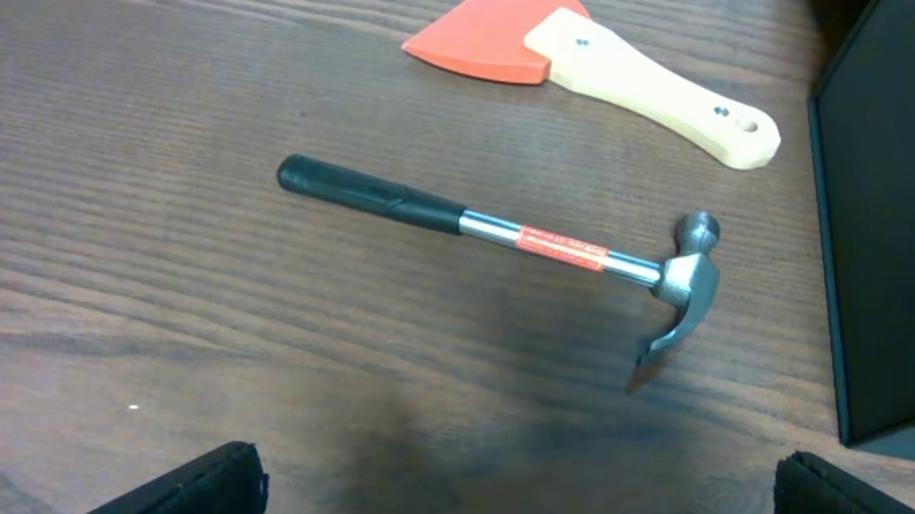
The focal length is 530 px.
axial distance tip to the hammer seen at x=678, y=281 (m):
0.11
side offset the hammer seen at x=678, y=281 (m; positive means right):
0.06
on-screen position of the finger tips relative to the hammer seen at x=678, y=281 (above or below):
below
